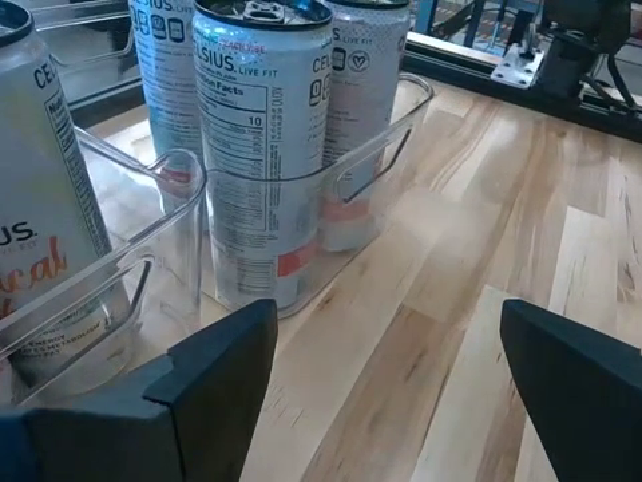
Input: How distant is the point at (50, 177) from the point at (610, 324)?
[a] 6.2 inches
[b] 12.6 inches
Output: [b]
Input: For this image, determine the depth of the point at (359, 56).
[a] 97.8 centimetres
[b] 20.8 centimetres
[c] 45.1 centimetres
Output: [b]
